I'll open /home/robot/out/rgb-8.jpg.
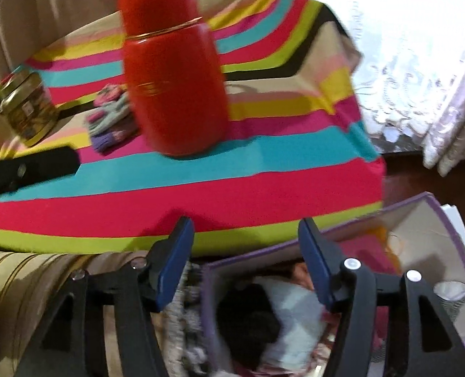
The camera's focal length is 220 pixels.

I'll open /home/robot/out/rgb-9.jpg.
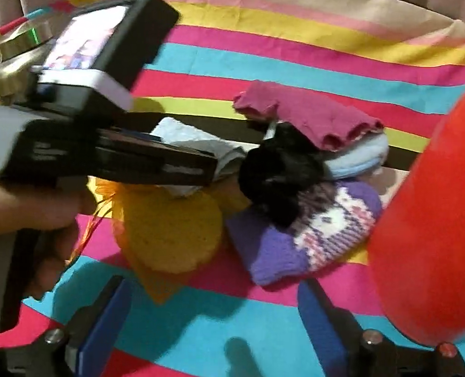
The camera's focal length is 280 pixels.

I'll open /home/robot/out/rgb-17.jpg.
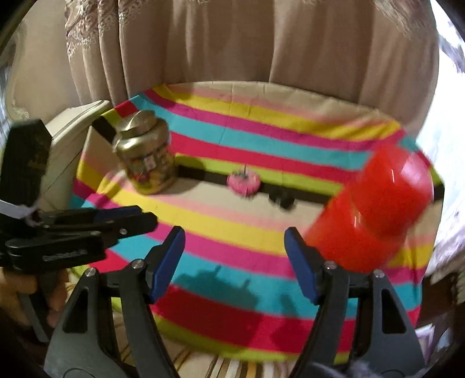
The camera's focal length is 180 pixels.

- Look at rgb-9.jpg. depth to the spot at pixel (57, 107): 110 millimetres
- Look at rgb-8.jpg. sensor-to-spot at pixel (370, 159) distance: 270 millimetres
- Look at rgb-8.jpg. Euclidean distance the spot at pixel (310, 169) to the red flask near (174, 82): 192 millimetres
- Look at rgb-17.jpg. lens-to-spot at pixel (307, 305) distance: 222 millimetres
